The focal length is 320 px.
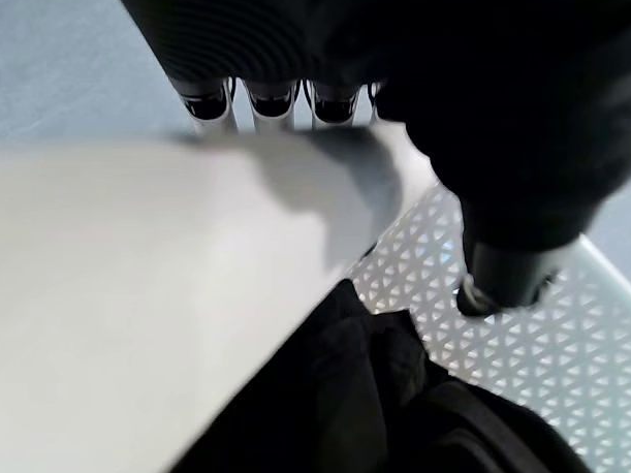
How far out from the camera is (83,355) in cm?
5.8

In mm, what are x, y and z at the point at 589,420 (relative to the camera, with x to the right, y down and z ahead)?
(180, 122, 204)

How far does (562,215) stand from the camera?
0.06 metres

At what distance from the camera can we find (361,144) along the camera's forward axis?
115 millimetres

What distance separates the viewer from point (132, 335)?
0.06 meters

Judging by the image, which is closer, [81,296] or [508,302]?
[81,296]

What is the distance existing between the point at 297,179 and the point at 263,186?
12mm

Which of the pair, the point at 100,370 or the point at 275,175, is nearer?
the point at 100,370

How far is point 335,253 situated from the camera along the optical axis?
0.332 ft

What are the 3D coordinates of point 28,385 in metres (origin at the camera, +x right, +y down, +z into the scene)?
(-0.048, 0.025, 0.053)

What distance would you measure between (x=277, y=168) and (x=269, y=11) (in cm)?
4.7

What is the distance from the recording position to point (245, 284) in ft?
0.26

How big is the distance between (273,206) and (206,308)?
0.111 feet

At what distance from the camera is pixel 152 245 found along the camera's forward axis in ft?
0.23

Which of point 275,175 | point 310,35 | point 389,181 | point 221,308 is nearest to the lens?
point 310,35

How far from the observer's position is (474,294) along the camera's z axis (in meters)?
0.11

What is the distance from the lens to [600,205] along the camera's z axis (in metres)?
0.06

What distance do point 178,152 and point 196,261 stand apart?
25 millimetres

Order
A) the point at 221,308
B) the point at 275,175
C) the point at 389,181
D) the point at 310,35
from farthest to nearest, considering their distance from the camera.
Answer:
the point at 389,181, the point at 275,175, the point at 221,308, the point at 310,35

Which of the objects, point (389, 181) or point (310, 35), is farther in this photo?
point (389, 181)

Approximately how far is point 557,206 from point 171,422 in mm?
85

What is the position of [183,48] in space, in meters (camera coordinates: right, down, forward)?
(-0.027, -0.038, 0.068)

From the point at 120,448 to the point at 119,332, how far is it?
2.1cm
